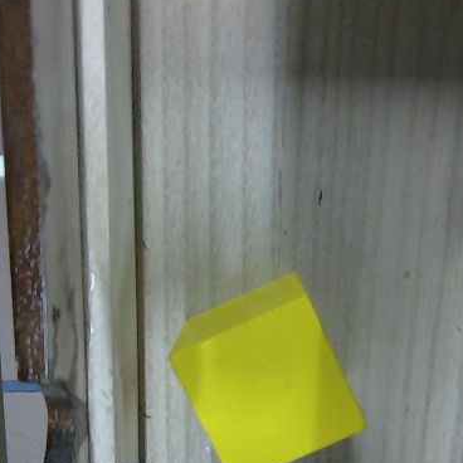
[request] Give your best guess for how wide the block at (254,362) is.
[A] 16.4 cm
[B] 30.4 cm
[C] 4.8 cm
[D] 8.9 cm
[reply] C
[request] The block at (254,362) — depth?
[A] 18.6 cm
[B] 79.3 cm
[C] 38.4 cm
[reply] A
